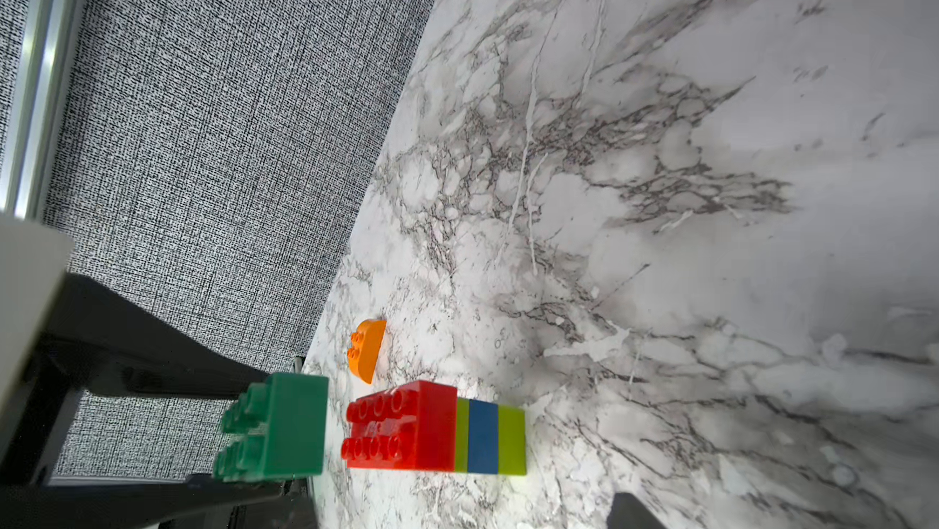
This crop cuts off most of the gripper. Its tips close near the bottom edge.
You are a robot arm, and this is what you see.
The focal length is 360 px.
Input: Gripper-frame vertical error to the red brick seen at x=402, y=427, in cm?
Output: down: 2
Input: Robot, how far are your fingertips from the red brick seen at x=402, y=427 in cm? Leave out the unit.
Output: 6
